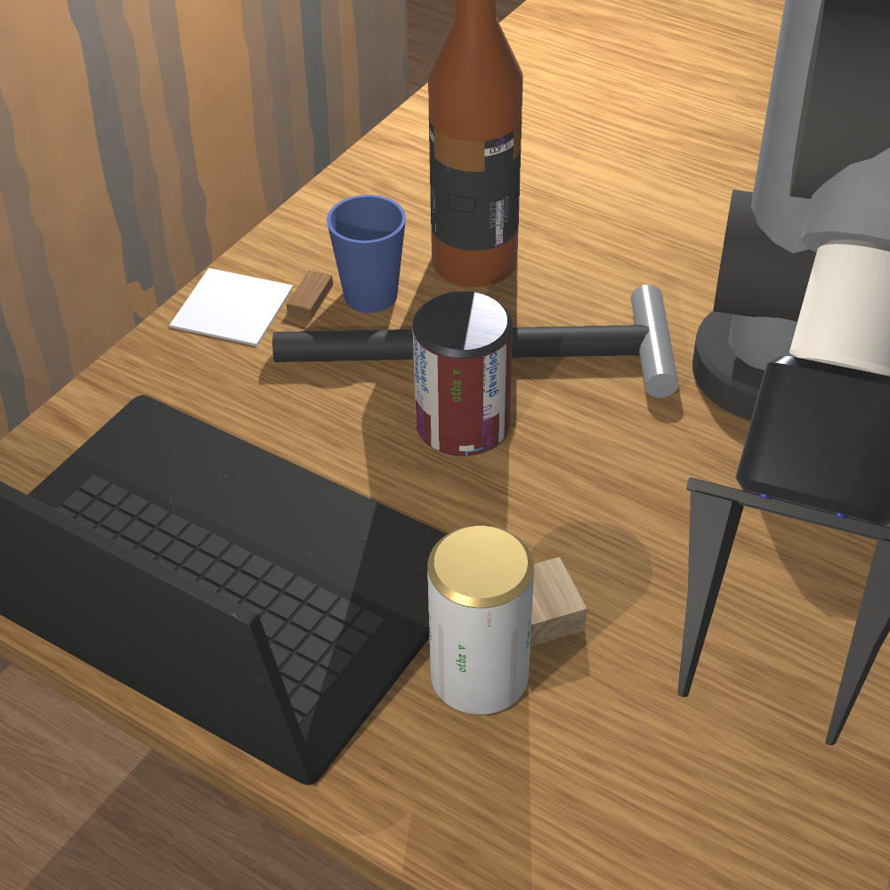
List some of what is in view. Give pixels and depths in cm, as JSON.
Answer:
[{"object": "can", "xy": [462, 372], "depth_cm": 108.9}]

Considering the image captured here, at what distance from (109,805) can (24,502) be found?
37.02 inches

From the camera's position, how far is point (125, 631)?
3.006ft

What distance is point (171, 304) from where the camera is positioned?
1287 millimetres

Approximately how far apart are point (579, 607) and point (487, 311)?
0.235 m

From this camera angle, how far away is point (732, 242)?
109.6 centimetres

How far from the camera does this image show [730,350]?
3.895 feet

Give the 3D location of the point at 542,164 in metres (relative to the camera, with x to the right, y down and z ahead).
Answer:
(0.093, -0.268, 1.427)

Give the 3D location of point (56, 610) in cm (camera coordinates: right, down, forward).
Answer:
(-25.1, 10.7, 96.5)

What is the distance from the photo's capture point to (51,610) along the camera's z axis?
3.190ft

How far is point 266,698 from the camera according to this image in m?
0.862

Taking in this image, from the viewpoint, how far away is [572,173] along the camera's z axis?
1416 mm

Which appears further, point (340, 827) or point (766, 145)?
point (766, 145)

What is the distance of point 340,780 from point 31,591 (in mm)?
233

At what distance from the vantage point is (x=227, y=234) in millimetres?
1874

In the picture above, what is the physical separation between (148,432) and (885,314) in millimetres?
675

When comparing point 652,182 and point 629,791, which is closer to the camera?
point 629,791
